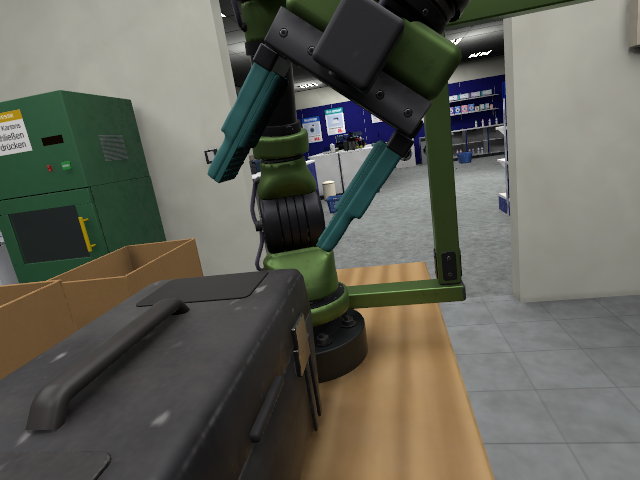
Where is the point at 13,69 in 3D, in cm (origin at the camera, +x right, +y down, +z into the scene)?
(-197.6, -109.9, 254.3)

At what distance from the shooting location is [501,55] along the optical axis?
11739mm

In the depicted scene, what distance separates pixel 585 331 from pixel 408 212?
3.69 metres

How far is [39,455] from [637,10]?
266.4cm

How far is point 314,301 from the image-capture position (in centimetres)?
55.5

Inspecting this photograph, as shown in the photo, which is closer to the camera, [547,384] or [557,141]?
[547,384]

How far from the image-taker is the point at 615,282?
2.30 m

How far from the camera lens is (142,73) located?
7.934ft

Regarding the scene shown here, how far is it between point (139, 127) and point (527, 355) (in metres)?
2.56

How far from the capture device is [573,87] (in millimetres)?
2079

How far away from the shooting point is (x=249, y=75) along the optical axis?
0.747ft

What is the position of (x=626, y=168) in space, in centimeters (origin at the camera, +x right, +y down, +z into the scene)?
(166.1, -38.8, 213.8)

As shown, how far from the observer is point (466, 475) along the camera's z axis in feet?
1.20

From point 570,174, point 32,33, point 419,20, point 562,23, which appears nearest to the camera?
point 419,20

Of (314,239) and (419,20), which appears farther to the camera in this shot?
(314,239)

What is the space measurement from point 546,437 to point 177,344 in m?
1.54

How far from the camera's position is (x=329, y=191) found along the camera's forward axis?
7.76 metres

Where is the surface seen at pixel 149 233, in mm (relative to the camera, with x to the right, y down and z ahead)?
(-1062, -40, 2455)

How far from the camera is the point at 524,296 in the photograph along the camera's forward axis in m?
2.40

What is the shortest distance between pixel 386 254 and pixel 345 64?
3673 mm

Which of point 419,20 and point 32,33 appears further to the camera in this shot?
point 32,33

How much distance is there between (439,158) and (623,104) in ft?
7.14

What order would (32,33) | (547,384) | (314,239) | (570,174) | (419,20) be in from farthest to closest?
1. (32,33)
2. (570,174)
3. (547,384)
4. (314,239)
5. (419,20)
